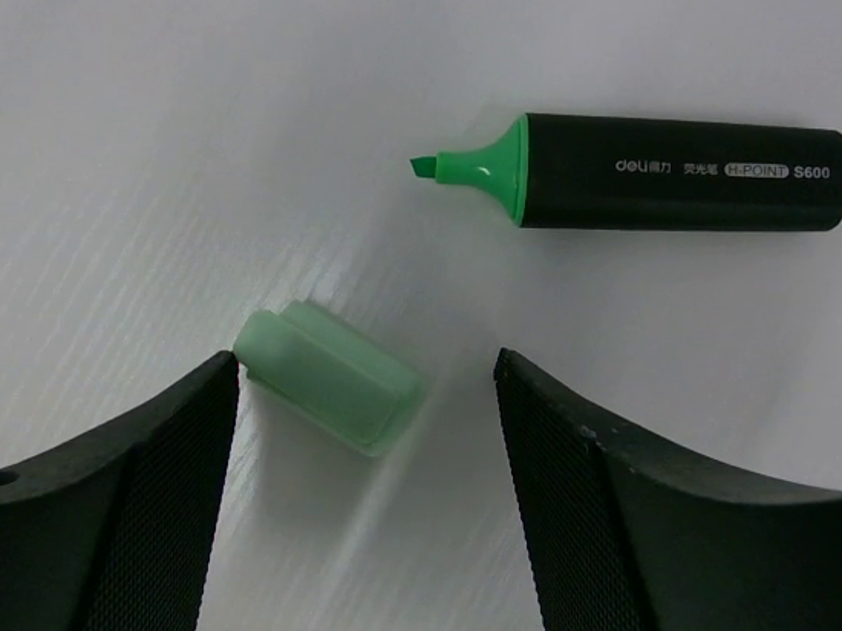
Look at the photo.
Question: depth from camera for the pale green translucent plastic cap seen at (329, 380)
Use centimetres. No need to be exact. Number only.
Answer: 14

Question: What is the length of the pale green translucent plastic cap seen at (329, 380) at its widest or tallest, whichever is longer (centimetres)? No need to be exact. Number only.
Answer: 5

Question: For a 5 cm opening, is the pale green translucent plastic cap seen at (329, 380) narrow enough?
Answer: yes

